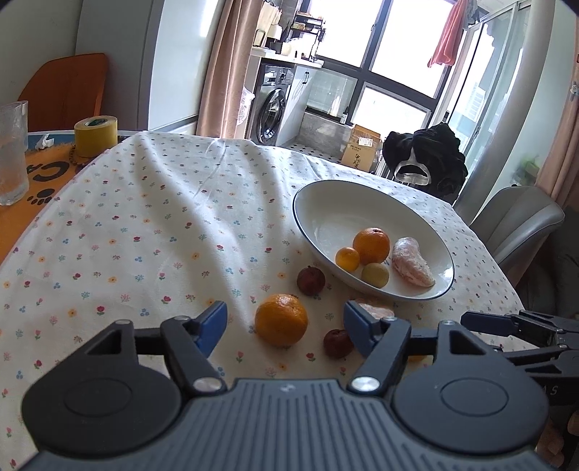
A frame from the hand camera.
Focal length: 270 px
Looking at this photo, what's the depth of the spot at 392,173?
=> 1207 millimetres.
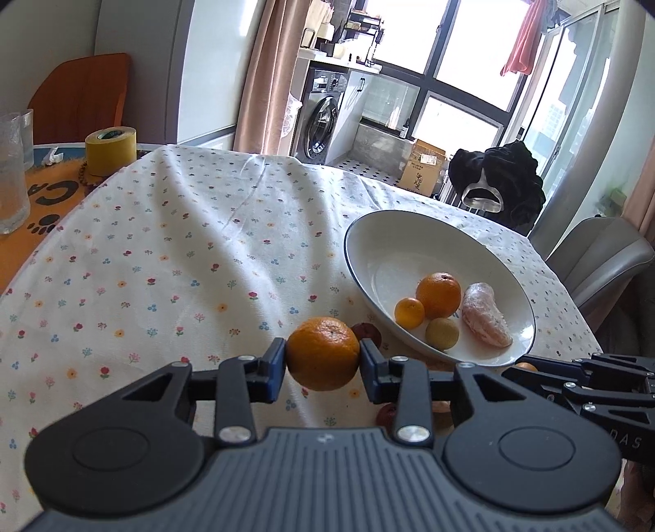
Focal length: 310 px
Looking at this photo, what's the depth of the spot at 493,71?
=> 1864 millimetres.
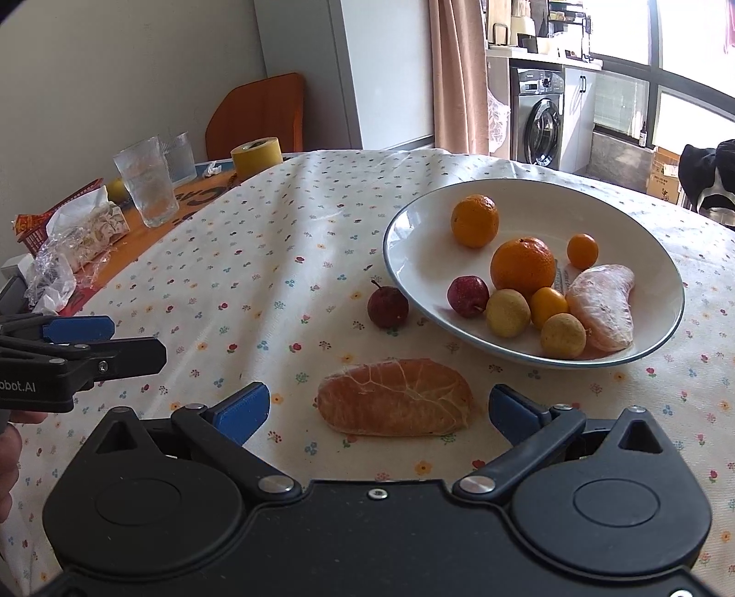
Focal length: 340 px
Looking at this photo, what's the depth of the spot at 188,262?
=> 308 millimetres.
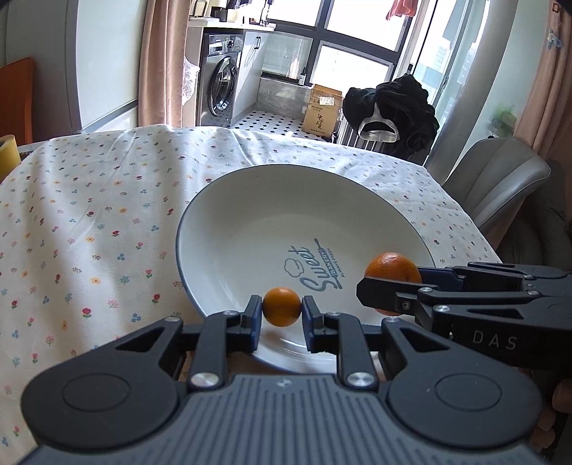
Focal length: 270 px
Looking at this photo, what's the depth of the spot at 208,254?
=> 188 millimetres.
